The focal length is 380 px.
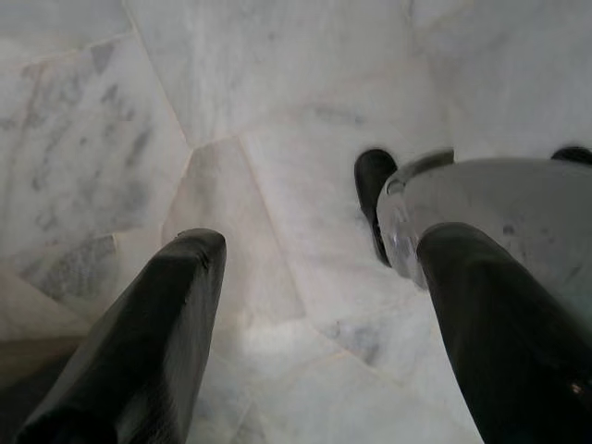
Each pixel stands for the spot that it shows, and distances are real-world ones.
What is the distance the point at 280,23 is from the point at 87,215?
0.466m

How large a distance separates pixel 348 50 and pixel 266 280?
39.6 cm

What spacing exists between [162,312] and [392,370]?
26.30 inches

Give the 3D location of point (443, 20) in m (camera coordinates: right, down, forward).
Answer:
(0.222, -0.300, 0.550)

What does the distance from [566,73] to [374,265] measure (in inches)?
15.98

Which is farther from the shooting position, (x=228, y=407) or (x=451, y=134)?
(x=228, y=407)

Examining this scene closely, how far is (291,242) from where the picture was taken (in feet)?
2.072

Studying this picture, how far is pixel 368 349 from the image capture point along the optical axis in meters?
0.648

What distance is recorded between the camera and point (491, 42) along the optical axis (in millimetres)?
548

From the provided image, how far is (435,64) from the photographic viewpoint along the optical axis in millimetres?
562

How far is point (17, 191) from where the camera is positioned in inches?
26.49

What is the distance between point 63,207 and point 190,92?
313 millimetres

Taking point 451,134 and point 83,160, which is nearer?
point 451,134

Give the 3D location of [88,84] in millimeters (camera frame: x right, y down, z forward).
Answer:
(-346, -230, 622)

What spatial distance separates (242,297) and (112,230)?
26.1cm

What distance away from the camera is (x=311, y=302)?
64.5 centimetres

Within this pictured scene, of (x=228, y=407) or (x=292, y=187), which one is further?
(x=228, y=407)

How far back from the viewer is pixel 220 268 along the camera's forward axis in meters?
0.097

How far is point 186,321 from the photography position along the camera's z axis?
6.8 centimetres

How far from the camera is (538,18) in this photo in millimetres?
535

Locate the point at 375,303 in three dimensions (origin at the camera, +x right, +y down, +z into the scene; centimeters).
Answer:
(13.6, 14.0, 63.3)
